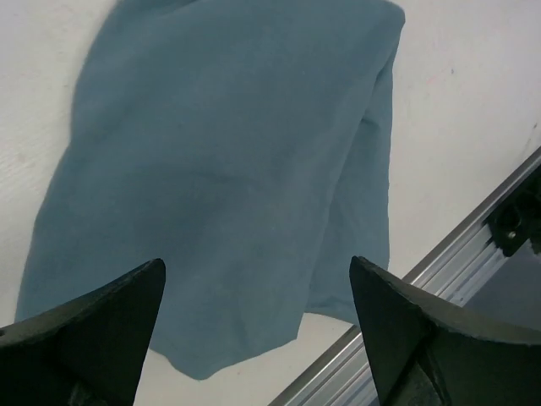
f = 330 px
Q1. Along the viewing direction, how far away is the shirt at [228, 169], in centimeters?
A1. 27.3 centimeters

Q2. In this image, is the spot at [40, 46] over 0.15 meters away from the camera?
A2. yes

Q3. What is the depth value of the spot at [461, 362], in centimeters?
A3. 6.3 centimeters

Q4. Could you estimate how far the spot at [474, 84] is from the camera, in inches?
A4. 14.5 inches

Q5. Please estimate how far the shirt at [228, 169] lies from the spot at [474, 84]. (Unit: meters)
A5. 0.301 meters

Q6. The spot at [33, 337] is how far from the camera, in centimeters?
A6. 6.7 centimeters

